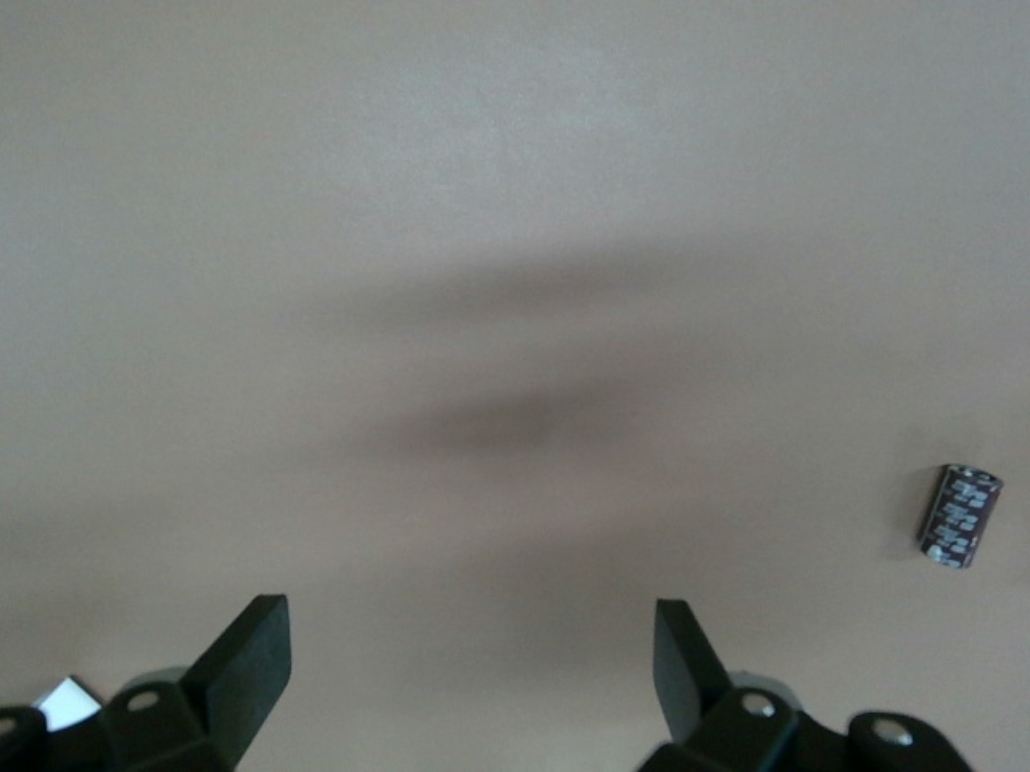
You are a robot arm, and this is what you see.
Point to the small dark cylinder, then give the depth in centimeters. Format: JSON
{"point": [961, 517], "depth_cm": 39.2}
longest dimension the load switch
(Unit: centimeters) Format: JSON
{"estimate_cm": null}
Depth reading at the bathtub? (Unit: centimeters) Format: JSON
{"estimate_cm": null}
